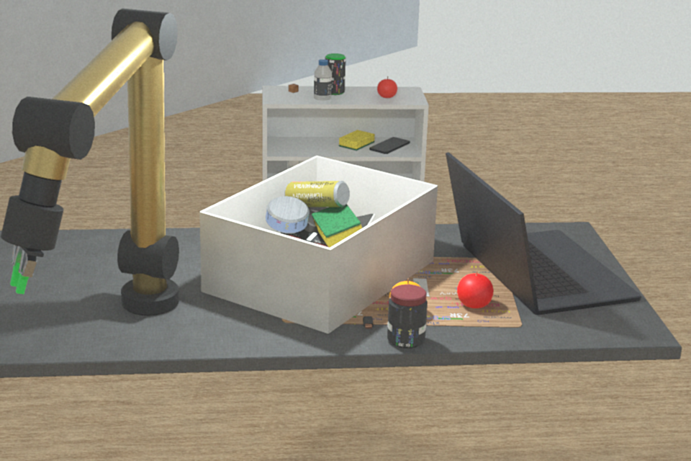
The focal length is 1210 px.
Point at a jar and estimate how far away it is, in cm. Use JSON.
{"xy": [407, 316], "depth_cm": 217.0}
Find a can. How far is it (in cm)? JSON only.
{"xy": [319, 193], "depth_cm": 243.5}
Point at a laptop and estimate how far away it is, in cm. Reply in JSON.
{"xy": [509, 256], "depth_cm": 236.4}
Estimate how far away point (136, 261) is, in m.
2.262
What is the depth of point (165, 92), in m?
6.410
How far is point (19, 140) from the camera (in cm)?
175.9
